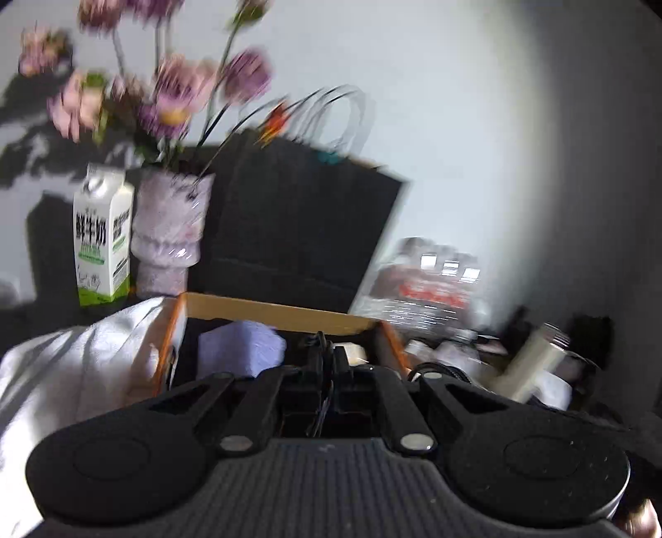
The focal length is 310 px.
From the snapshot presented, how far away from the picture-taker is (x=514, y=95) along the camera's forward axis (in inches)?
19.07

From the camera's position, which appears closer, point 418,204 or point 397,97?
point 397,97

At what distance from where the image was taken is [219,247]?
1.474 feet

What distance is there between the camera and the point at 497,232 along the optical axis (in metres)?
0.645

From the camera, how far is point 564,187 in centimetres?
61.2

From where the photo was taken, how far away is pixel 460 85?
468 mm

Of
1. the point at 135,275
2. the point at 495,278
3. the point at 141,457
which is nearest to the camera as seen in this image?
the point at 141,457

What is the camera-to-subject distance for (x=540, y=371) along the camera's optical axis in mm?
486

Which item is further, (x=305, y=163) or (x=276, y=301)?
(x=276, y=301)

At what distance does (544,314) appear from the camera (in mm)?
829

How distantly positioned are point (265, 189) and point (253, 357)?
23.5cm

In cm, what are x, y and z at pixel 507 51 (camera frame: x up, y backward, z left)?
(46.8, -43.3, -37.2)

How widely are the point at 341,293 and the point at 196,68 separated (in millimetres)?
399

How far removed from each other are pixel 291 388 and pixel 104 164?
592 mm

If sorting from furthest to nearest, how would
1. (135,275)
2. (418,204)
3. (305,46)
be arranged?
(418,204)
(135,275)
(305,46)

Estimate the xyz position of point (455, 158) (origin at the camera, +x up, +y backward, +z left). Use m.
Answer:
(0.233, -0.544, -0.250)

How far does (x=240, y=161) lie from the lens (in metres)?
0.400

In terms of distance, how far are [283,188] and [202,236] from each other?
0.499 feet

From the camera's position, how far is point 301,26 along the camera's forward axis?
1.264ft

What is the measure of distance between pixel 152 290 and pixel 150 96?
31.6cm

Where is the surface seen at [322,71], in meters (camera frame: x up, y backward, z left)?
(0.342, -0.434, 0.011)

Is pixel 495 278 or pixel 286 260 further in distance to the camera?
pixel 495 278

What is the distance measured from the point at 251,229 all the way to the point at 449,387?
16.16 inches
